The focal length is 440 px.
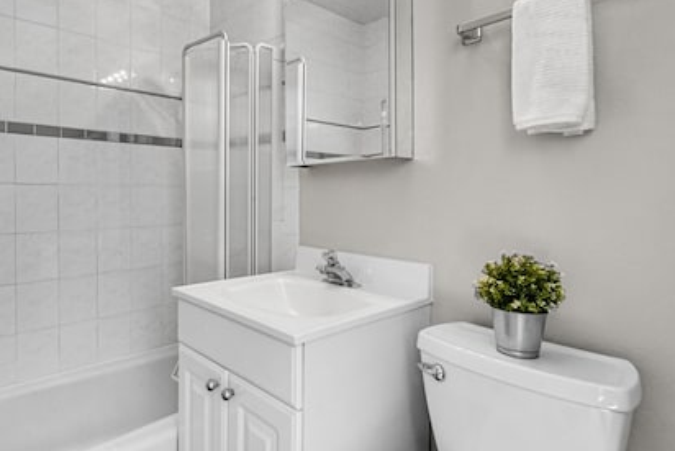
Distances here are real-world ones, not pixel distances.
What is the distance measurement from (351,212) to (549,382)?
3.06 feet

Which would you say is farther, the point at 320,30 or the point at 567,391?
the point at 320,30

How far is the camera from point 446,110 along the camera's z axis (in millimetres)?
1376

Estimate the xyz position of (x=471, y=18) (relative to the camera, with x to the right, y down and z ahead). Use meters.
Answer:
(0.39, -0.62, 1.29)

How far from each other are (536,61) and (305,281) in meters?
1.09

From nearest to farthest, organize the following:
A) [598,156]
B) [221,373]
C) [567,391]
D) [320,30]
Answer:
[567,391]
[598,156]
[221,373]
[320,30]

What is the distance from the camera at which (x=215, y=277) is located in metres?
1.76

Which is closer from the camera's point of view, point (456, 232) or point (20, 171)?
point (456, 232)

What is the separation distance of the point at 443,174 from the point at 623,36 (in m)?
0.57

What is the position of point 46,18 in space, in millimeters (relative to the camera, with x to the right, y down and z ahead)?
(-1325, -941, 1860)

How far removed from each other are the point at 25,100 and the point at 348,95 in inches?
57.1

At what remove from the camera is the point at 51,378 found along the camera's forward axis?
194 cm

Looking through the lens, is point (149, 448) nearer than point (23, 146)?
Yes

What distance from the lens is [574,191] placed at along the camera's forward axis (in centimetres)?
112

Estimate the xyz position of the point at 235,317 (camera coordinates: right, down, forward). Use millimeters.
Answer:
(-293, 255, 1236)

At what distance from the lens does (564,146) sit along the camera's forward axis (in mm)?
1128

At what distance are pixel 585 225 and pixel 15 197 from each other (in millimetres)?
2143

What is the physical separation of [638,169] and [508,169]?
11.8 inches

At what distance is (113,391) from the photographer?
2.08 metres

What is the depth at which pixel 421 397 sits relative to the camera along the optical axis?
1418 millimetres

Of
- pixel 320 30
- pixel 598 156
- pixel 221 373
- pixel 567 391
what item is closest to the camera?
pixel 567 391

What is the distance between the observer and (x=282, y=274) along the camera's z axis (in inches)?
71.2

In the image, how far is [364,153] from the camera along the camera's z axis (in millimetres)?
1519
